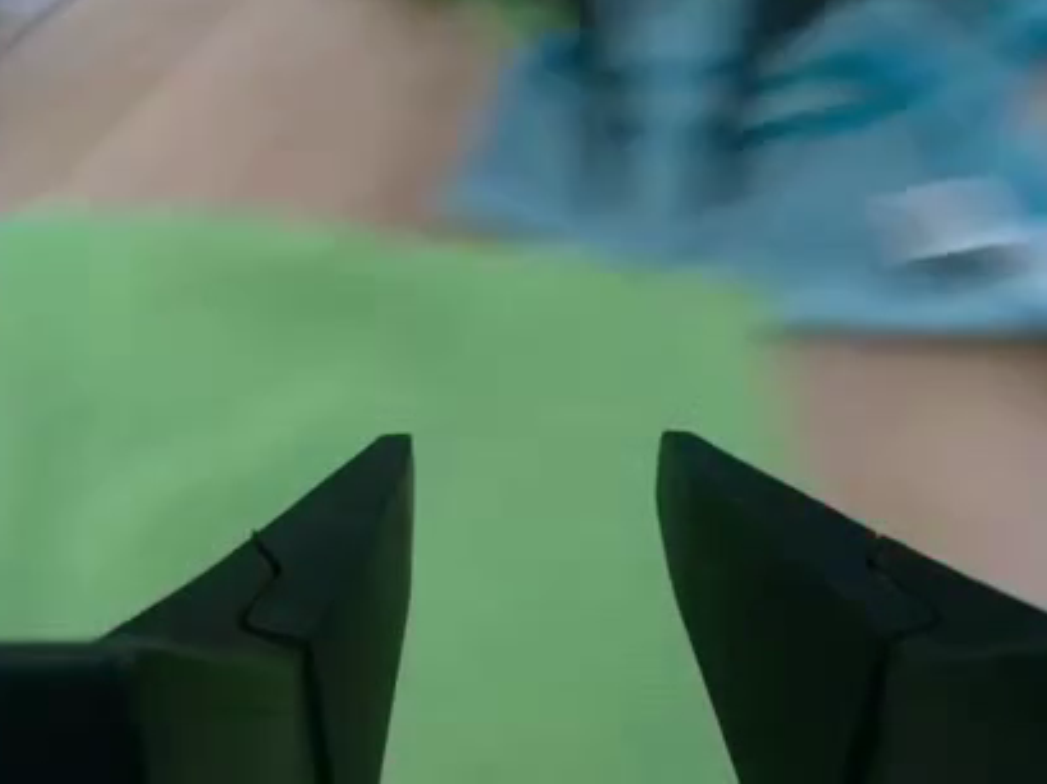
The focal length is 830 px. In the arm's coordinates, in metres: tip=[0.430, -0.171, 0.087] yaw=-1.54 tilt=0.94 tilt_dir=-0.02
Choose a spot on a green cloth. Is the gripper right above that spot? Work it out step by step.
Green cloth: pixel (187, 353)
Spot straight below the gripper: (479, 645)
Offset right in the image ≈ -0.080 m
Offset up in the image ≈ 0.076 m
Image right, in the arm's axes = (cos(yaw), sin(yaw)) = (cos(-1.54), sin(-1.54)) = (0.031, -1.000)
Image up, in the arm's axes = (-sin(yaw), cos(yaw)) = (1.000, 0.031)
Move = offset right × image right + offset up × image up = -0.080 × (0.031, -1.000) + 0.076 × (1.000, 0.031) = (0.074, 0.082) m
Goal = tip + move = (0.430, -0.171) + (0.074, 0.082) = (0.504, -0.089) m
Length of the move = √(0.074² + 0.082²) = 0.110 m
Lined up (within 0.02 m)? 0.110 ≥ 0.02, so no
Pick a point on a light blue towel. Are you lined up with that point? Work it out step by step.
Light blue towel: pixel (892, 108)
Spot straight below the gripper: (479, 645)
Offset right in the image ≈ 0.133 m
Offset up in the image ≈ 0.162 m
Image right, in the arm's axes = (cos(yaw), sin(yaw)) = (cos(-1.54), sin(-1.54)) = (0.031, -1.000)
Image up, in the arm's axes = (-sin(yaw), cos(yaw)) = (1.000, 0.031)
Move = offset right × image right + offset up × image up = 0.133 × (0.031, -1.000) + 0.162 × (1.000, 0.031) = (0.166, -0.128) m
Goal = tip + move = (0.430, -0.171) + (0.166, -0.128) = (0.596, -0.299) m
Length of the move = √(0.166² + (-0.128)²) = 0.210 m
Lined up (within 0.02 m)? 0.210 ≥ 0.02, so no
